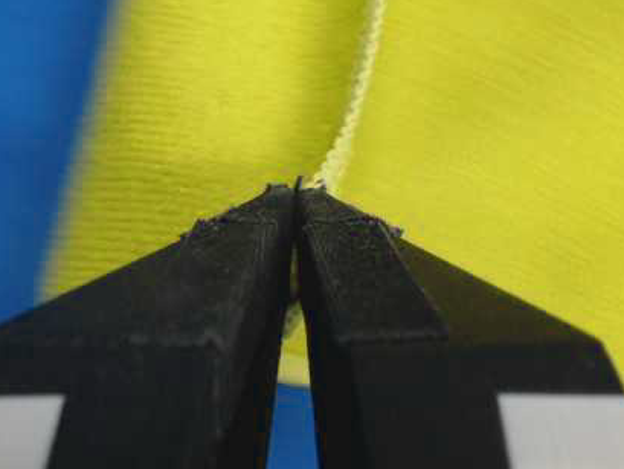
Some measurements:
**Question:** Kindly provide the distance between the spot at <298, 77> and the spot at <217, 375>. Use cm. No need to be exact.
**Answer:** roughly 11 cm

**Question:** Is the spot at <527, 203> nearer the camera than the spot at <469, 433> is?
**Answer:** no

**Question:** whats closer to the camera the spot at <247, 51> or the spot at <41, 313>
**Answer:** the spot at <41, 313>

